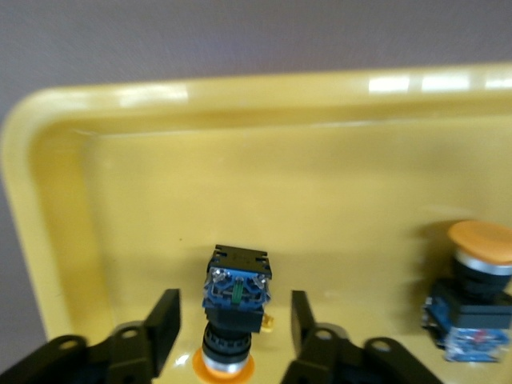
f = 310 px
[request] With depth held fixed, what translation aligns the gripper with the yellow tray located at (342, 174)? Roughly is fine.
[reply] 6 cm to the right, 7 cm up
[request] Estimate depth: the orange-yellow button located at (484, 240). Roughly is fine.
[reply] 17 cm
[request] sideways move needed to align with the orange-yellow button located at (484, 240)? Roughly is fine.
[reply] 14 cm to the right
[request] If I'm looking through this camera, how far away is the yellow tray? Roughly is fine.
[reply] 18 cm
[request] Wrist camera view: which way, up or down, to aim the gripper at the orange-yellow button located at (484, 240)?
[reply] up
